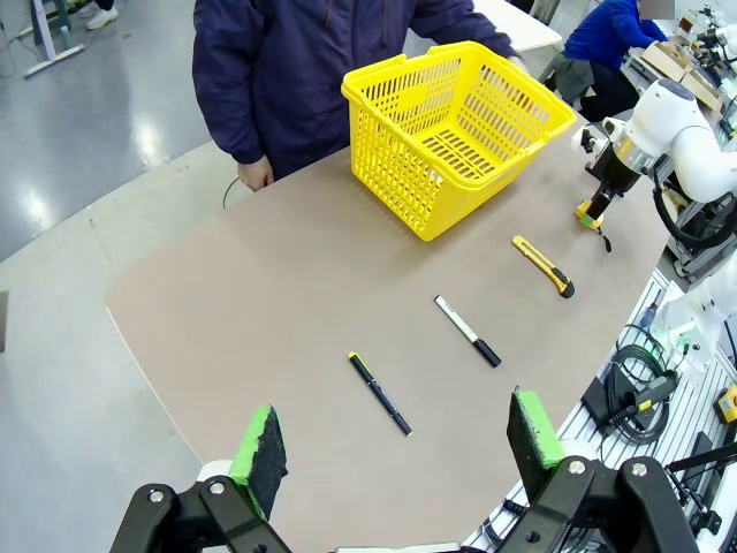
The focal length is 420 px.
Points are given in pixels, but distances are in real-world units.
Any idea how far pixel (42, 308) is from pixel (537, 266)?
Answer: About 68.8 inches, straight-line.
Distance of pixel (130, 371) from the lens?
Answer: Depth: 51.6 inches.
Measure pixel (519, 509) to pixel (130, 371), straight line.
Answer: That's roughly 51.9 inches.
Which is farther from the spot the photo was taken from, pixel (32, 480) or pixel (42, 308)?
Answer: Pixel (42, 308) is further away.
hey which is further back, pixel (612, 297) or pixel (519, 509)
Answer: Pixel (612, 297) is more distant.
